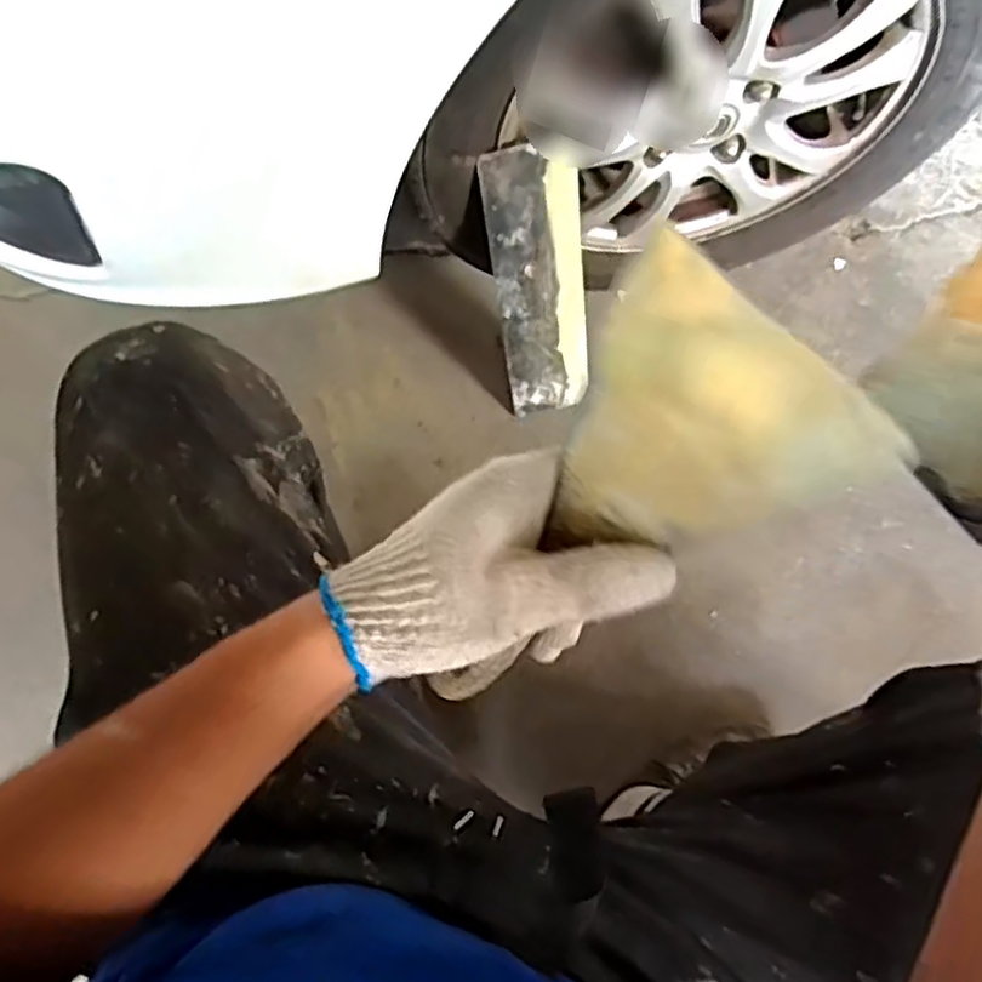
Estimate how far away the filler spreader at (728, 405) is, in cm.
29.3
